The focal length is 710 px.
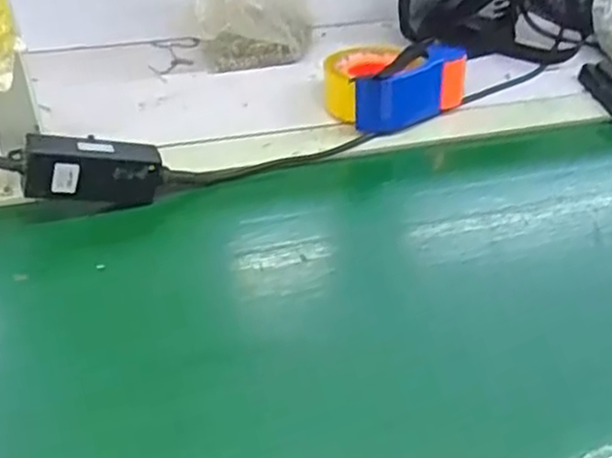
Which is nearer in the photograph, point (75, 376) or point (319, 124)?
point (75, 376)

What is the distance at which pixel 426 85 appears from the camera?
30.47 inches

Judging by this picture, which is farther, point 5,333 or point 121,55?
point 121,55

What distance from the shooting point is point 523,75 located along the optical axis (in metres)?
0.902

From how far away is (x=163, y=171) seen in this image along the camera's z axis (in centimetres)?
67.6

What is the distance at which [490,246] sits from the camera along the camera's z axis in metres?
0.684

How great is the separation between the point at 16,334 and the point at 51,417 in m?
0.086

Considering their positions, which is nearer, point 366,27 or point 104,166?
point 104,166

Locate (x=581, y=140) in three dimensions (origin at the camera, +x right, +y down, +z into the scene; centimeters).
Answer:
(34.7, -11.2, 88.7)

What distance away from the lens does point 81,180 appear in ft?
2.107

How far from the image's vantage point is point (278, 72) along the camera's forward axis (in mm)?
879

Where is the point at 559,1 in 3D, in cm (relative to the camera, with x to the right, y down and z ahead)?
(34.4, -30.9, 96.4)

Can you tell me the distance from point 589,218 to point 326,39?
1.430 feet

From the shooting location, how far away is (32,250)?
70.3 cm

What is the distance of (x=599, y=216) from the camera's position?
715mm

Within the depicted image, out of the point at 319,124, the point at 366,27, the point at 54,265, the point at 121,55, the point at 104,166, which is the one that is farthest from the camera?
the point at 366,27

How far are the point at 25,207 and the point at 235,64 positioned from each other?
12.32 inches

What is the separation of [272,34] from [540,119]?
35.2cm

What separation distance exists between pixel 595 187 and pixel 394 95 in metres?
0.234

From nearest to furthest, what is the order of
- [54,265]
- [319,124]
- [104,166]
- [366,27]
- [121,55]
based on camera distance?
[104,166], [54,265], [319,124], [121,55], [366,27]

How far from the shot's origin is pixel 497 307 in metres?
0.737

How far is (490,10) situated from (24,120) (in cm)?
66.9

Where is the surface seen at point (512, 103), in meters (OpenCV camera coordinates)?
(0.264, -0.161, 0.907)
